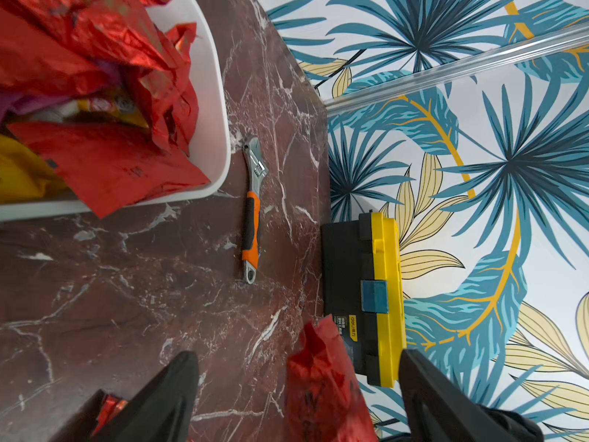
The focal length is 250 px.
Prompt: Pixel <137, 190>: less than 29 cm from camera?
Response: yes

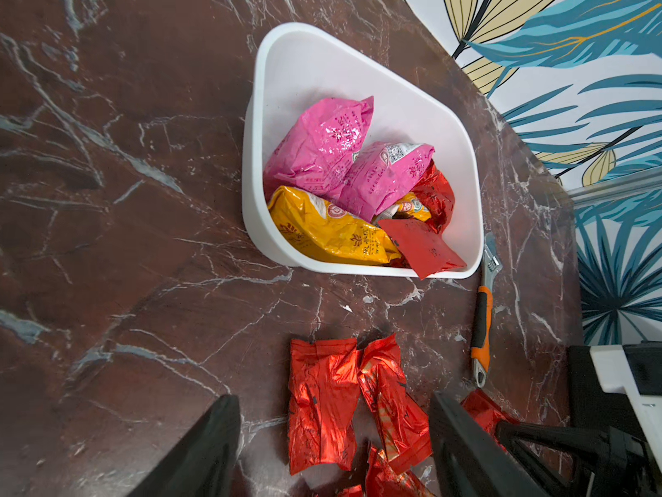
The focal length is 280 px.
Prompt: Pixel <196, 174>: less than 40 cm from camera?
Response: yes

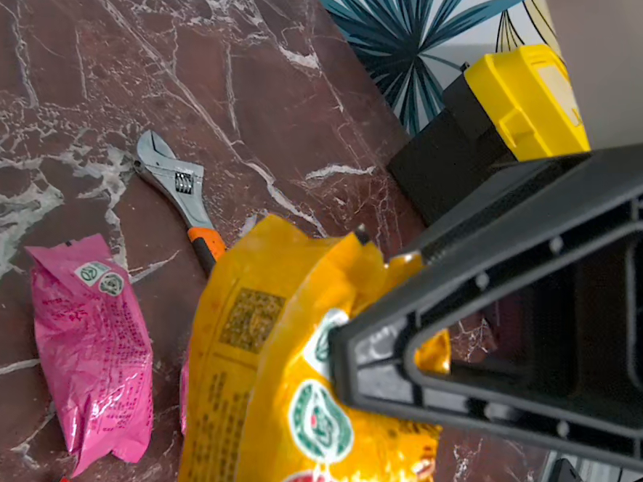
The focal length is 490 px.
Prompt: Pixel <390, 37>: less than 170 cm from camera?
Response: yes

